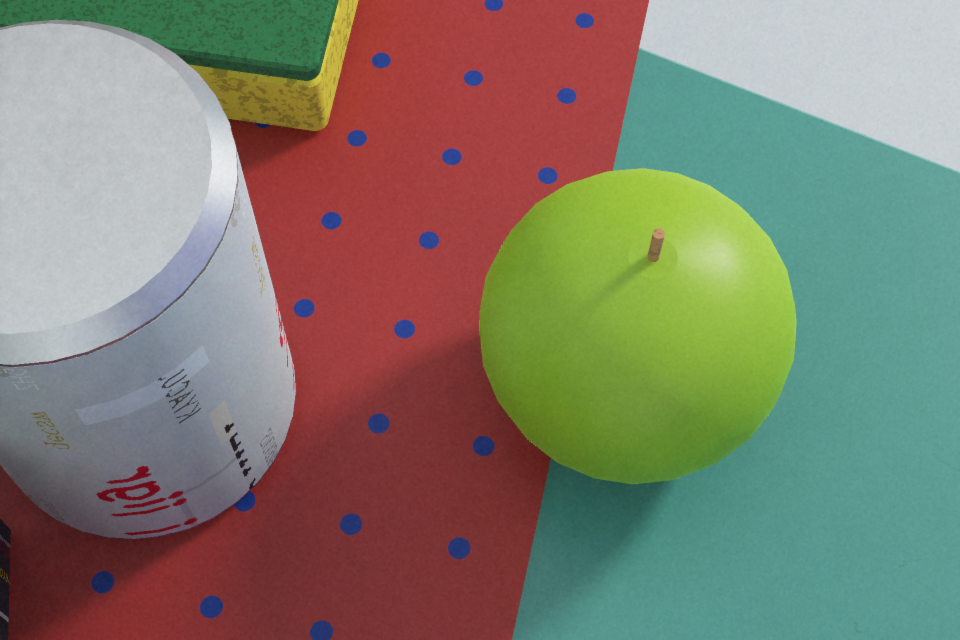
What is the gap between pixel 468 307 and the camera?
1.215 ft

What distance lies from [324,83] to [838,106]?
1227 mm

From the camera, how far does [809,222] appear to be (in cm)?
38.3

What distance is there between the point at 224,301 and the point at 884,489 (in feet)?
0.571

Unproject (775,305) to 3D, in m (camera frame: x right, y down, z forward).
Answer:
(0.064, -0.003, 0.309)

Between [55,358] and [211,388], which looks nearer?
[55,358]

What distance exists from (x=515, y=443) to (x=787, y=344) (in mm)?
76

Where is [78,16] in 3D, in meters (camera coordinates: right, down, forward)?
(-0.105, -0.079, 0.372)

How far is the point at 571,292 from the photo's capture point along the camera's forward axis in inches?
11.86

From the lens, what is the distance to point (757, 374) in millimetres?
305

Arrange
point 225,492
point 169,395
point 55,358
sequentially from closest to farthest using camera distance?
point 55,358, point 169,395, point 225,492

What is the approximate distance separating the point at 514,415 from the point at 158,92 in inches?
4.28

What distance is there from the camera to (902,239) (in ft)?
1.250

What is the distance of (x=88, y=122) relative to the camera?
26.3 centimetres

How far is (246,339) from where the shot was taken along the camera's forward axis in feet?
0.958

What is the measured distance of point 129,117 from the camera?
0.866 feet

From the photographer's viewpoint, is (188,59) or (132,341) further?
(188,59)
